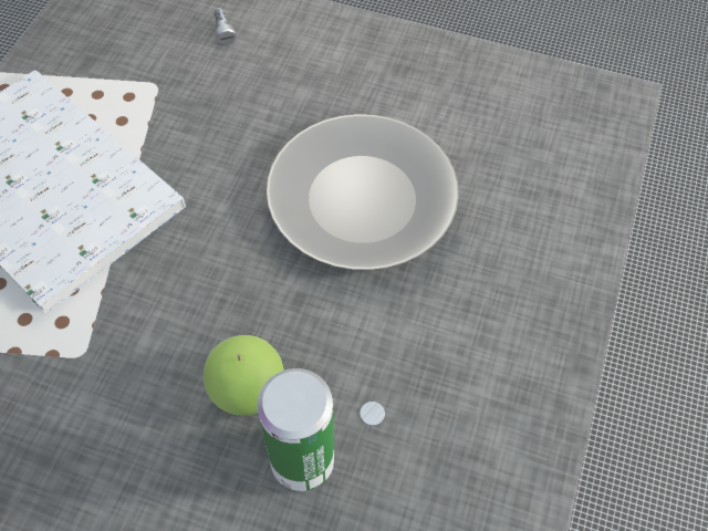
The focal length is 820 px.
Less than 52 inches between the lens and the coin located at (372,413)? Return a boolean.
true
Depth to the can located at (298,428), please. Measure in inches. Use a full sentence.
From the viewpoint of this photo, the can located at (298,428) is 22.3 inches away.
Can you tell how far the plate located at (362,191) is from the camera (inches)? Use a full sentence.
The estimated depth of the plate located at (362,191) from the camera is 32.7 inches.
Tell me how far into the scene the bolt located at (224,29) sits, measured from the camera. Measure in inches. Use a full sentence.
Along the camera's viewing axis, the bolt located at (224,29) is 36.4 inches out.
How far is pixel (79,379) from where the picture was taken (inches)? Use a full sentence.
In camera coordinates, pixel (79,379) has a depth of 28.6 inches.
